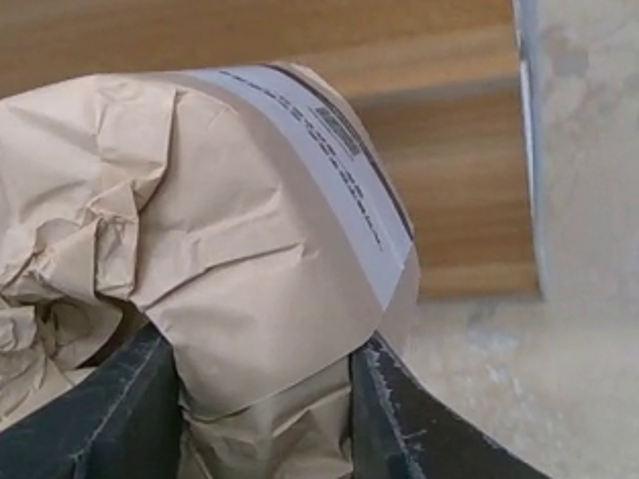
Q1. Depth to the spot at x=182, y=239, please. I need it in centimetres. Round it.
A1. 13 cm

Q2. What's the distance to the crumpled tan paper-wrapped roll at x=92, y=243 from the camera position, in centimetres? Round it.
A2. 13 cm

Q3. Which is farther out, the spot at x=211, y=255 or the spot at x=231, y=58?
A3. the spot at x=231, y=58

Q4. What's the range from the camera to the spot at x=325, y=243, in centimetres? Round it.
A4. 13 cm

